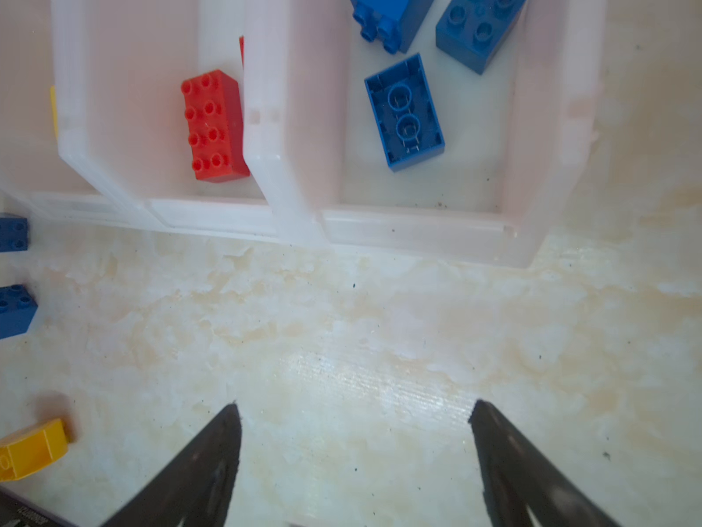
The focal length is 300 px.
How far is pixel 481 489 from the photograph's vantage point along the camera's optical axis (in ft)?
0.640

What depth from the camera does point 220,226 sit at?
0.193 meters

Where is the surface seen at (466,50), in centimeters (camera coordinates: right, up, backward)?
(6.1, 10.6, -15.2)

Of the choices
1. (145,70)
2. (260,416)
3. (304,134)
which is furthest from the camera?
(260,416)

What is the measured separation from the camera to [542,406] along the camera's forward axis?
0.178 metres

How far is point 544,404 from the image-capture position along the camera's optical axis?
0.584 feet

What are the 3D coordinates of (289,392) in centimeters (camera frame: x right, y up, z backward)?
(-4.7, -9.2, -23.2)

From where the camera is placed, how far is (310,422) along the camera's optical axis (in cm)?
22.9

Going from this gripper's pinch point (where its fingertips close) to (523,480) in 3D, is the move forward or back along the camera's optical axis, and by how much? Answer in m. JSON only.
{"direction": "back", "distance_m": 0.027}

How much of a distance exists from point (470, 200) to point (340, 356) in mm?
132

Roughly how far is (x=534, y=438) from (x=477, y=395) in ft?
0.128

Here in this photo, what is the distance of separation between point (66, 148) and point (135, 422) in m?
0.239

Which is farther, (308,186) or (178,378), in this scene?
(178,378)

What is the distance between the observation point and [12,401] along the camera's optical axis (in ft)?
1.123

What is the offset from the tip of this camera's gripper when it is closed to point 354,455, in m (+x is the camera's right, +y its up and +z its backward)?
(0.003, -0.084, -0.124)

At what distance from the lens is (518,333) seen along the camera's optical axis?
0.178 meters

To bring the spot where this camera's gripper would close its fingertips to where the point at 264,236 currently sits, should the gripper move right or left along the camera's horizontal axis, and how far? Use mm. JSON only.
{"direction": "left", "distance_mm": 54}

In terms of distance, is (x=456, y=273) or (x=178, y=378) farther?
(x=178, y=378)

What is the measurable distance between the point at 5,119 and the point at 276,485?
32.8cm

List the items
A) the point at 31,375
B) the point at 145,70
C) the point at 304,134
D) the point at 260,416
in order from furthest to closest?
the point at 31,375 → the point at 260,416 → the point at 145,70 → the point at 304,134

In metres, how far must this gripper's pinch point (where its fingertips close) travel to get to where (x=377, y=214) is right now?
0.090

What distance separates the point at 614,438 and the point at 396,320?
0.444ft

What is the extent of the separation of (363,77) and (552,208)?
0.447 ft

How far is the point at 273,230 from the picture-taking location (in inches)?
7.10

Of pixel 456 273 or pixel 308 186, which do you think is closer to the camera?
pixel 308 186

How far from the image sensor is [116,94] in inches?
6.72

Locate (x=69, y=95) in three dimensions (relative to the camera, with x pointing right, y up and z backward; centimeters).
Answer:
(-15.3, 8.5, -15.9)
